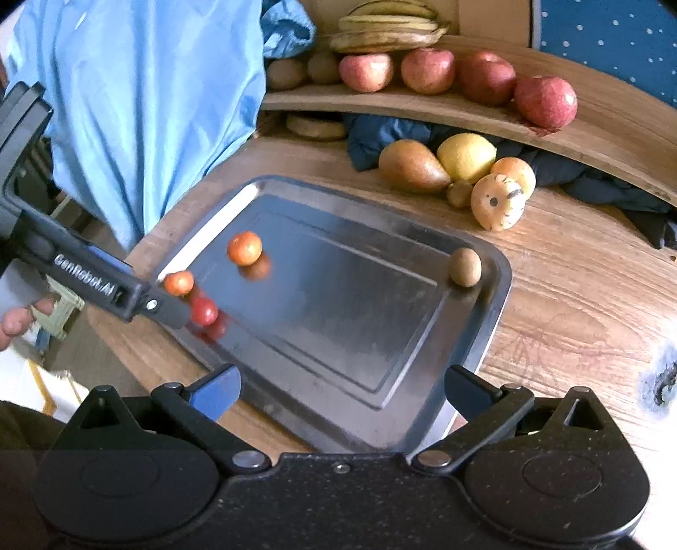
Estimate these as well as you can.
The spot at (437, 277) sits 24.6 cm from the camera.
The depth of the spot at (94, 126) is 26.5 cm.
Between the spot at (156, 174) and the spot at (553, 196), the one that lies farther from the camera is the spot at (156, 174).
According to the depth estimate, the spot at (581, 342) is 19.0 cm from the camera.
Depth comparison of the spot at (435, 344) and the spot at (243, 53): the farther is the spot at (243, 53).
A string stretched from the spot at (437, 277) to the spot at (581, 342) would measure 13.0 cm.
